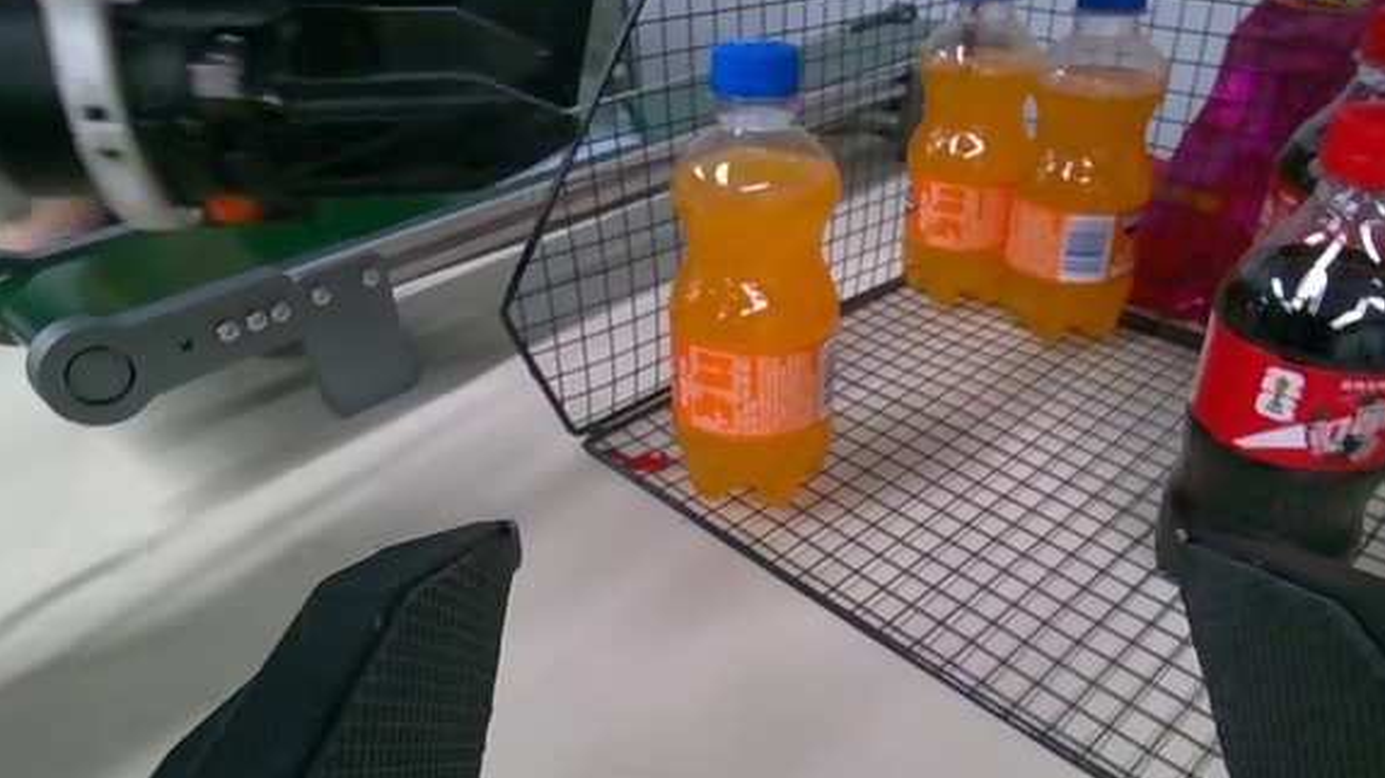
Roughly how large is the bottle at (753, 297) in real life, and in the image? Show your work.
Physical size ≈ 15.2 cm
Edges: (750, 486), (759, 39)
Apparent size = √((759 − 750)² + (486 − 39)²) = 447 px
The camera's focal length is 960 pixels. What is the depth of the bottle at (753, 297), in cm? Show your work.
Distance = focal length × physical size ÷ apparent size = 960 × 15.2 ÷ 447 = 32.6 cm
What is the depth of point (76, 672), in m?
0.311
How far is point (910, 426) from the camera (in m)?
0.412
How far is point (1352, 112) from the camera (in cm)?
25.0
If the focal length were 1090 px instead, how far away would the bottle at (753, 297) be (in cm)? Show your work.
Distance = focal length × physical size ÷ apparent size = 1090 × 15.2 ÷ 447 = 37.1 cm
